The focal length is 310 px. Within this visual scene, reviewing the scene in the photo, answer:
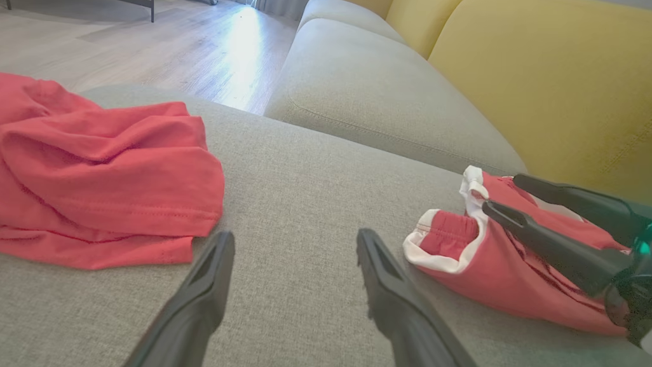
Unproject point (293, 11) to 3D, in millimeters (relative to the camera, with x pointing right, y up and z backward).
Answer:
(-347, 1788, -3354)

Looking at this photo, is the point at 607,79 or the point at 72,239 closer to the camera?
the point at 72,239

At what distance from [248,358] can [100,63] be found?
4.942 feet

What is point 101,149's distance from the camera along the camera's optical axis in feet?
0.572

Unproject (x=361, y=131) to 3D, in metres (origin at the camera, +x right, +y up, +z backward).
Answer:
(0.064, 0.095, -0.592)

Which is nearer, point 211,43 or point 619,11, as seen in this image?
point 619,11

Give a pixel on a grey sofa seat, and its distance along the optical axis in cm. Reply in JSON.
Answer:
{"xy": [370, 91], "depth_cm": 67.2}

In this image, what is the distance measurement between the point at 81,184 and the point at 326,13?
1.756m

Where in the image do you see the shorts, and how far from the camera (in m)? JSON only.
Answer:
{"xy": [490, 275], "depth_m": 0.205}

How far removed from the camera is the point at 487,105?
3.198 feet

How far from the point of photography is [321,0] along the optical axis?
2.169 meters

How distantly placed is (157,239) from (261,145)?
0.171m

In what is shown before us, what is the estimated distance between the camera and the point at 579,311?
0.217 metres

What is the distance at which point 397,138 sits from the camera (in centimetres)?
60.6

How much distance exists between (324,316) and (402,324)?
0.123 metres

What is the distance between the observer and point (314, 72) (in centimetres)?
70.2

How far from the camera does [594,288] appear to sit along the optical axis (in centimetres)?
17.2

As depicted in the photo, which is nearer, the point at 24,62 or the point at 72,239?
the point at 72,239

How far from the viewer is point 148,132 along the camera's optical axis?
0.188 m

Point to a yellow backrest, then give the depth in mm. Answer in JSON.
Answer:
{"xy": [553, 77], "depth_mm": 765}
